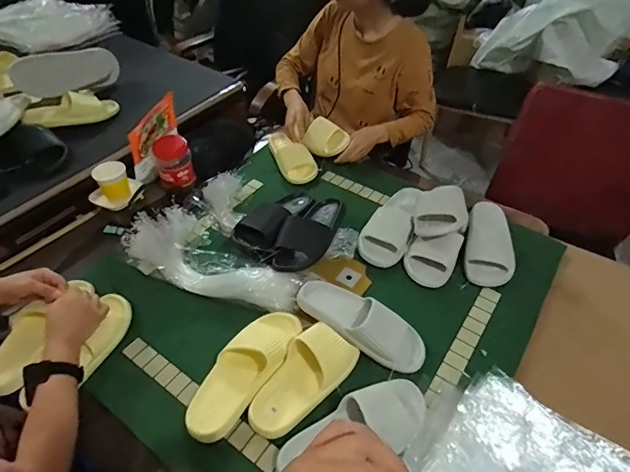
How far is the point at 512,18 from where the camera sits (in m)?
1.733

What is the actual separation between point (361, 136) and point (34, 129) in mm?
786

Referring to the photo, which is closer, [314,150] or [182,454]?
[182,454]

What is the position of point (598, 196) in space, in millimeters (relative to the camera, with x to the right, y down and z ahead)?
(824, -114, 1233)

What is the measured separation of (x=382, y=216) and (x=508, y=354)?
0.385 m

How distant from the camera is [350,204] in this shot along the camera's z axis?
1071 millimetres

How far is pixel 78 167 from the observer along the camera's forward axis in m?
0.992

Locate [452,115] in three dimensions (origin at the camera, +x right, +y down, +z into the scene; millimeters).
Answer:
(772, -677, 2379)

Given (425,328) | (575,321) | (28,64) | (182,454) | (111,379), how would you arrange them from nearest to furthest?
1. (182,454)
2. (111,379)
3. (425,328)
4. (575,321)
5. (28,64)

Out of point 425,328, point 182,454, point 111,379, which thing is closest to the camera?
point 182,454

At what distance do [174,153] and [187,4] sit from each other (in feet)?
5.951

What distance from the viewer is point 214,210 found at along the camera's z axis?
39.61 inches

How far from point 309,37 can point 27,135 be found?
0.800 metres

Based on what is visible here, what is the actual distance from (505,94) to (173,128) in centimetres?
165.2

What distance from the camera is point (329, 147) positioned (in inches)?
46.59

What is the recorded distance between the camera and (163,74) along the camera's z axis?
48.98 inches

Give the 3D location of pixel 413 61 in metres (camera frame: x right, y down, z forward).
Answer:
(0.273, -0.485, 1.177)

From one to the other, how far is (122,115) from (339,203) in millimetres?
652

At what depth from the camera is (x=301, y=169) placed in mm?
1136

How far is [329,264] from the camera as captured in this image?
91.4 centimetres

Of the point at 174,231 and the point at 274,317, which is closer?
the point at 274,317

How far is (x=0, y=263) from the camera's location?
2.946 feet
